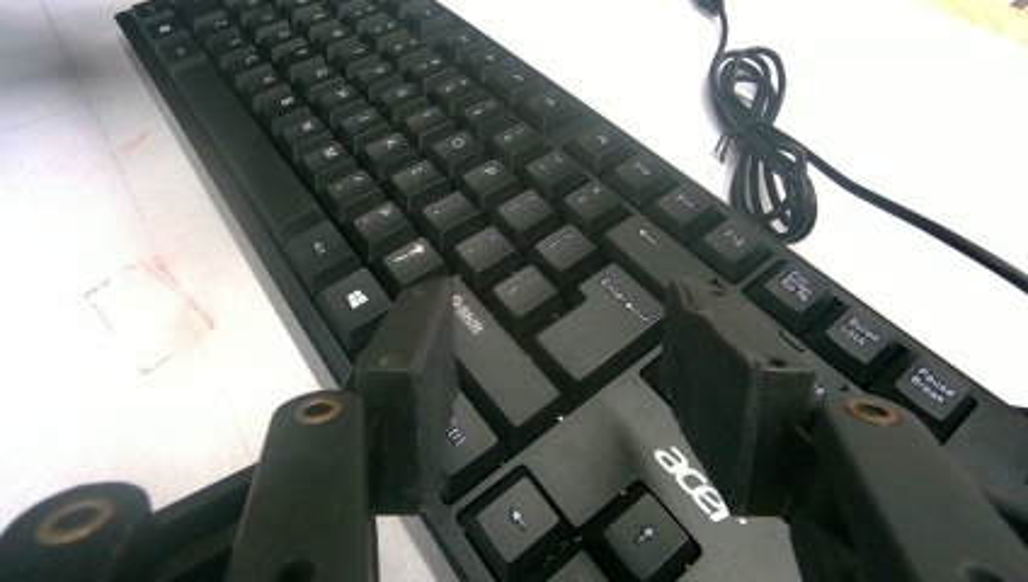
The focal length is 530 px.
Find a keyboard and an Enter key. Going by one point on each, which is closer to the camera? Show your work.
Keyboard: pixel (408, 163), depth ≈ 18.0 cm
Enter key: pixel (604, 333), depth ≈ 13.7 cm
Compare the depths: 13.7 < 18.0
Answer: Enter key
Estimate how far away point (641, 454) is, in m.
0.12
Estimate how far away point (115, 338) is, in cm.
16.1
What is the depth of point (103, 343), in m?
0.16
